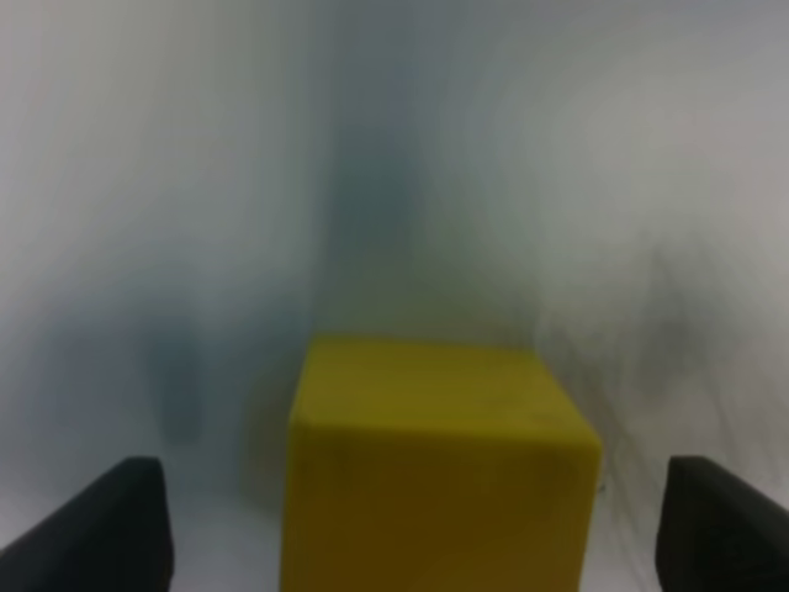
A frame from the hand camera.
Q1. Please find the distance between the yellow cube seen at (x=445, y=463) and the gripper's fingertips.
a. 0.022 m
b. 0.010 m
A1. a

